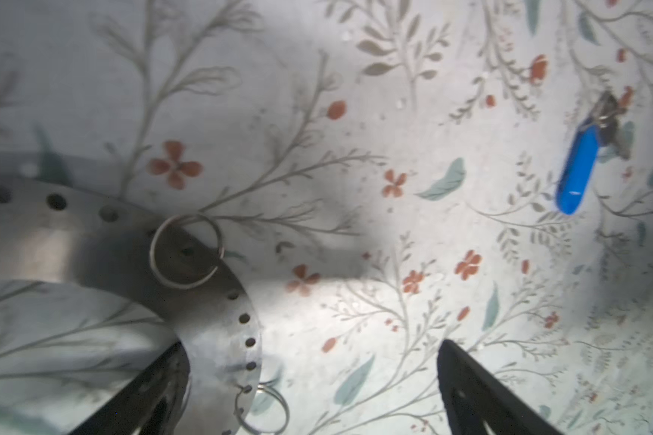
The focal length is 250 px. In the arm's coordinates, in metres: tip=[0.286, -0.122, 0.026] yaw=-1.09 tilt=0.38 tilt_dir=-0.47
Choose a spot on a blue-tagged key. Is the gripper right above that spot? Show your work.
Blue-tagged key: at (575, 169)
Spot straight below the gripper: (297, 325)
Gap right in the image ≈ 0.158 m
Gap up in the image ≈ 0.059 m
Image right, in the arm's axes = (cos(yaw), sin(yaw)) = (cos(-1.09), sin(-1.09)) = (0.462, -0.887)
Image up, in the arm's axes = (-sin(yaw), cos(yaw)) = (0.887, 0.462)
Move = gap right · image right + gap up · image up = 0.158 · (0.462, -0.887) + 0.059 · (0.887, 0.462) = (0.125, -0.113) m
Target = tip + move = (0.286, -0.122) + (0.125, -0.113) = (0.411, -0.235) m
Distance to move = √(0.125² + (-0.113)²) = 0.169 m
Lined up (within 0.02 m)? 0.169 ≥ 0.02, so no
